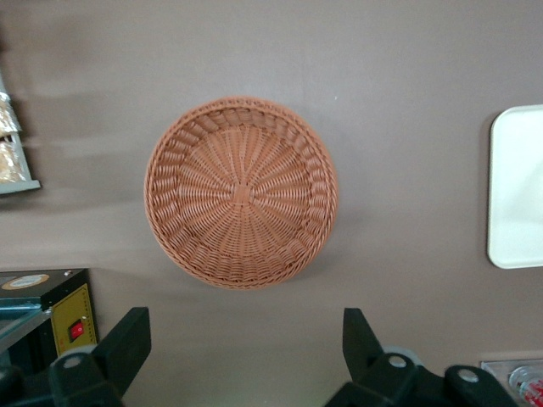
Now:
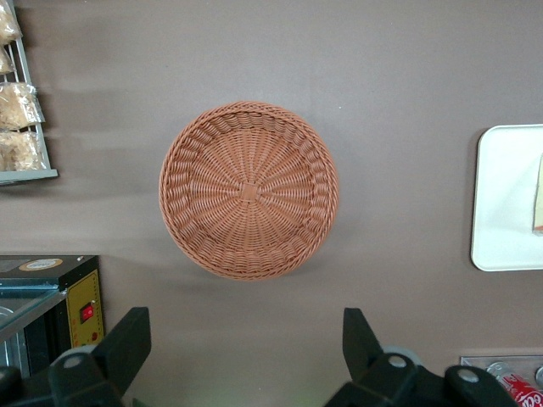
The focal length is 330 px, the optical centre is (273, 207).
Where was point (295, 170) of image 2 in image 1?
[290, 169]
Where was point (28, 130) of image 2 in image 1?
[4, 140]
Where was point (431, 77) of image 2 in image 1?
[435, 59]
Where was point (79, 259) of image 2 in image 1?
[66, 273]
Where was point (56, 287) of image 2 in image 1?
[38, 306]
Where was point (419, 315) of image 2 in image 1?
[433, 319]
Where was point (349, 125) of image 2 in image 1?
[347, 117]
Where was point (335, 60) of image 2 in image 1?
[328, 46]
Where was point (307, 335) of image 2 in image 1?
[313, 344]
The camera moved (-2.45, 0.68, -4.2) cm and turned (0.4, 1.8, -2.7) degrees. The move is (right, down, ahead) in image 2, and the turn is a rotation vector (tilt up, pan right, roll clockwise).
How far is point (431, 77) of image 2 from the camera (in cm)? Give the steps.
Same point in image 1: (435, 59)
Lens distortion: small
With the camera's turn undone = (435, 59) rotated by (-0.4, -1.8, 2.7) degrees = (428, 71)
Disparity in y = 71 - 77 = -6 px, too small to triangulate
Estimated depth ~ 55.9 cm
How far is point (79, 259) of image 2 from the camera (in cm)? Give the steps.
Same point in image 1: (66, 273)
Lens distortion: small
With the camera's turn undone = (66, 273) rotated by (-0.4, -1.8, 2.7) degrees = (48, 266)
Disparity in x = 48 - 79 = -31 px
Pixels from centre = 48 - 273 = -225 px
Depth = (focal length * move right - pixels from centre * move ahead) / disparity = (330 * (-2.45) - (-225) * (-4.2)) / (-31) = (-808.5 - 945) / (-31) = -1753.5 / (-31) = 56.6 cm
